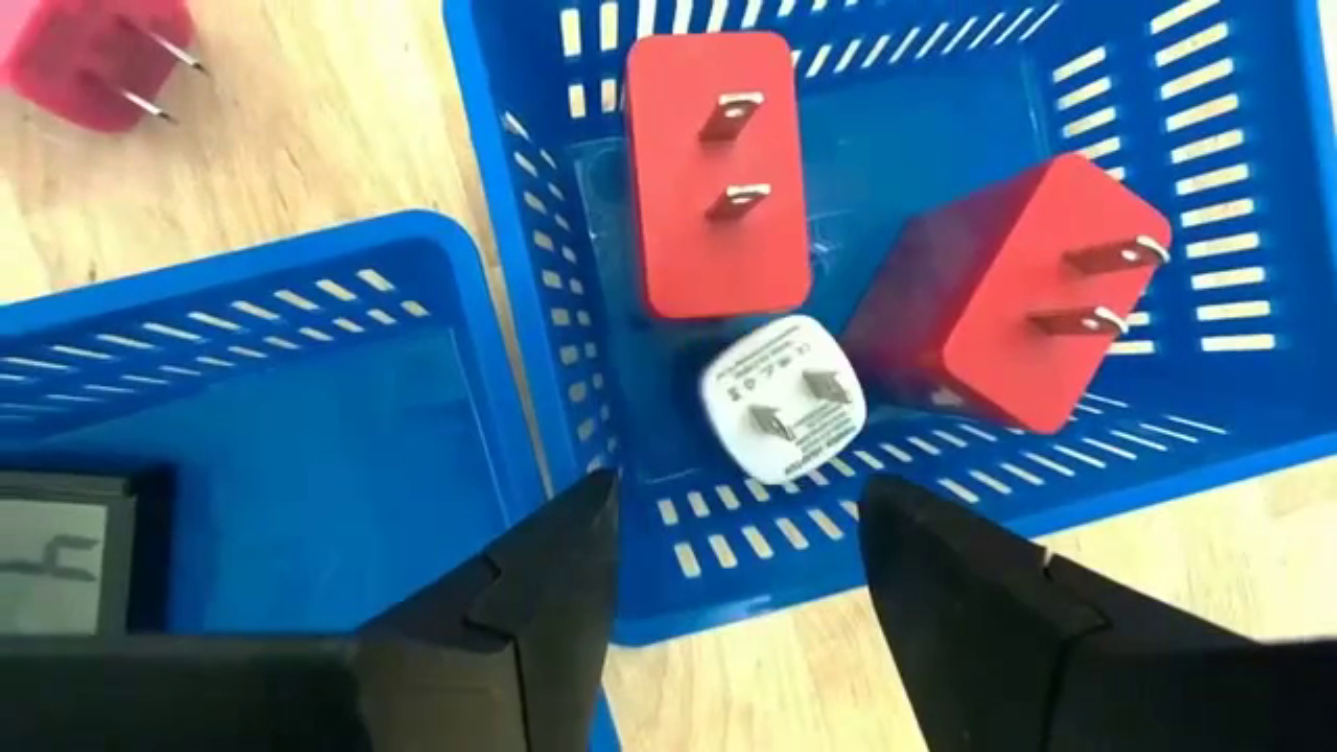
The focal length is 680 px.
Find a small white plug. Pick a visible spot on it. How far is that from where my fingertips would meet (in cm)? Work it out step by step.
Where the fingertips would meet: at (737, 494), depth ≈ 10.9 cm
Small white plug: at (780, 397), depth ≈ 12.6 cm
Forward = object depth - fingertip depth = 12.6 - 10.9 = 1.7 cm
Right of the fingertips ≈ 1.0 cm
Down from the fingertips ≈ -1.5 cm
Total distance = √(forward² + right² + down²) = √(1.7² + 1.0² + (-1.5)²) = 2.5 cm
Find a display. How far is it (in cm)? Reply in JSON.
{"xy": [51, 554], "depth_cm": 14.2}
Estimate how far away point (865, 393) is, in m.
0.160
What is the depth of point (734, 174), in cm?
11.2
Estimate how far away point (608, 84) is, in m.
0.141
